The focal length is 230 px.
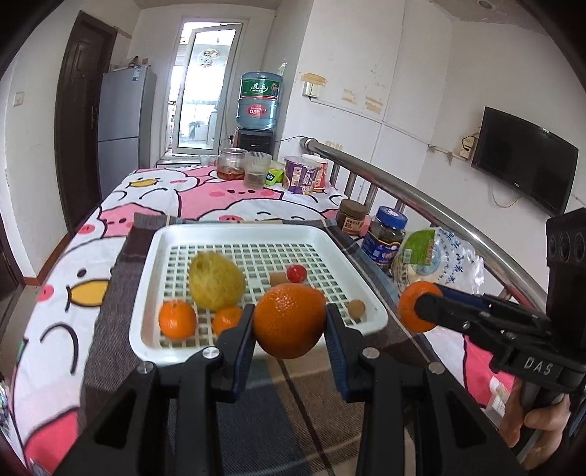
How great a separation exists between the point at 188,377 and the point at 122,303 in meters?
0.27

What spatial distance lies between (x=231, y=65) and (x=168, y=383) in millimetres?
3101

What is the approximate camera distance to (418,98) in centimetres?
117.6

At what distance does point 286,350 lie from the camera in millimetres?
98

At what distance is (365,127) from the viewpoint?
1263mm

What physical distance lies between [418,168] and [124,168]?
9.156ft

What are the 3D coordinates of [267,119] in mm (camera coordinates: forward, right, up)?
(1186, -134, 802)

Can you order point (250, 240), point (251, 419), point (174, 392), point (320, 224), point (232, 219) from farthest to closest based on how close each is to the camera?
point (320, 224), point (232, 219), point (250, 240), point (251, 419), point (174, 392)

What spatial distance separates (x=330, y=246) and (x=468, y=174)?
1491 mm

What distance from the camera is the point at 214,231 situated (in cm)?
38.5

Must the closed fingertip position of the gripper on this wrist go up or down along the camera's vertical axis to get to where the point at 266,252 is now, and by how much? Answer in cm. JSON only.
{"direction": "up", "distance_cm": 3.4}

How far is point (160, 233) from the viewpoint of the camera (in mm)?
335

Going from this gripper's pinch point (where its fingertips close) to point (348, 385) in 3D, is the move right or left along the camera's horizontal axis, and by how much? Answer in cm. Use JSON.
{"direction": "right", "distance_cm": 2.1}

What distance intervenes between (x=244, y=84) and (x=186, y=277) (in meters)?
1.31

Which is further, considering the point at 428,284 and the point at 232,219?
the point at 232,219

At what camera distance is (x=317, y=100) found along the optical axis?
1.09 meters

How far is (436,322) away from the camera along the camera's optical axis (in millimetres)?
121

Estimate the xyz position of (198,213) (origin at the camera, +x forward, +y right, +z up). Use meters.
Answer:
(0.499, -0.216, 0.091)

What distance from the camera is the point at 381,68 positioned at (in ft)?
3.31

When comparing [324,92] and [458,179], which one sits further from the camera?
[458,179]

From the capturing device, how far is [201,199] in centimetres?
56.4

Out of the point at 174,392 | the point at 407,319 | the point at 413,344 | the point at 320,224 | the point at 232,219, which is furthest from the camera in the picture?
the point at 320,224

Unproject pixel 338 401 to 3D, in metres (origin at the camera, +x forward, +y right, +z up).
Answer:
(0.203, 0.054, -0.163)

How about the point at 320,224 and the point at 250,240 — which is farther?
the point at 320,224

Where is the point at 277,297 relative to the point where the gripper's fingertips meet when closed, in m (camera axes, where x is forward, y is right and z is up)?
(-0.028, -0.005, 0.014)

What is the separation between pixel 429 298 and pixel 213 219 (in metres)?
0.46

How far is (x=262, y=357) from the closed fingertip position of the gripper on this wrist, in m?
0.14
